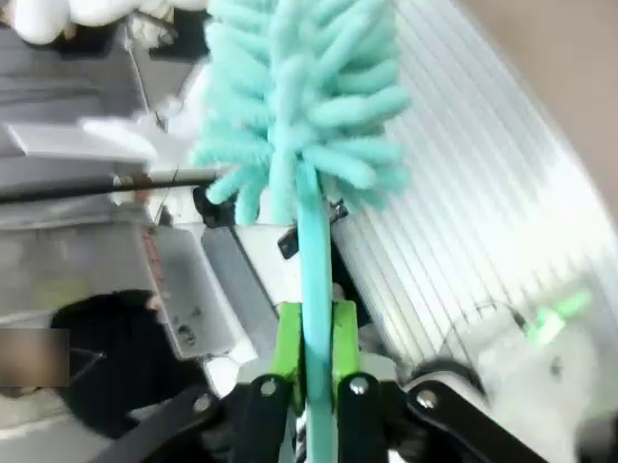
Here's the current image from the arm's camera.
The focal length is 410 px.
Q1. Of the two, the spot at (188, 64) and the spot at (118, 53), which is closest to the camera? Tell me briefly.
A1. Going with the spot at (188, 64).

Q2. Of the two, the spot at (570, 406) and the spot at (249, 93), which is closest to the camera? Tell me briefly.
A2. Going with the spot at (249, 93).

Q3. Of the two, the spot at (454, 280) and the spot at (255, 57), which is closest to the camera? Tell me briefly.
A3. Going with the spot at (255, 57).

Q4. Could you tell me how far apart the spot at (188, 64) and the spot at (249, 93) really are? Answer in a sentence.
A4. I get 283.8 cm.

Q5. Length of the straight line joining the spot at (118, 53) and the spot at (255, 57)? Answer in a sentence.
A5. I'd say 413.5 cm.

